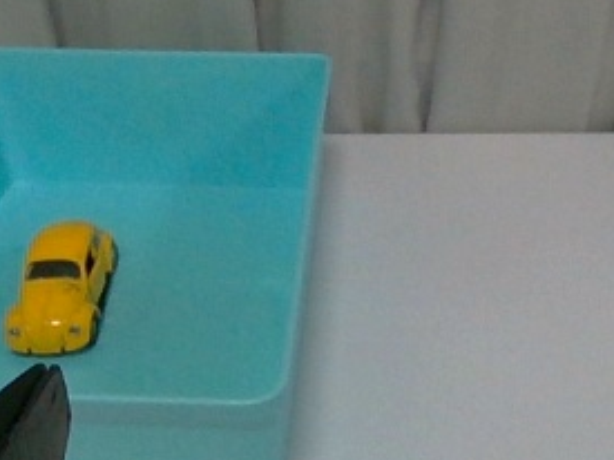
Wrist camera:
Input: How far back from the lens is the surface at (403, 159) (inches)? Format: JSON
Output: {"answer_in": 26.6}
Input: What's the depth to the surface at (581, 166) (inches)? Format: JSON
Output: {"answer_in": 26.5}
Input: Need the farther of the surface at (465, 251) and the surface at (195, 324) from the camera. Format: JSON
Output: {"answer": "surface at (465, 251)"}
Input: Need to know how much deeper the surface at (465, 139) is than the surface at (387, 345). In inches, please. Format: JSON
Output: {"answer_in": 7.9}
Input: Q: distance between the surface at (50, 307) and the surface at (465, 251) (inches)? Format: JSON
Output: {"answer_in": 10.3}
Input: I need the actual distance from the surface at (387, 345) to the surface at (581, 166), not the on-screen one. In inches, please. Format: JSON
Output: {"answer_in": 10.6}
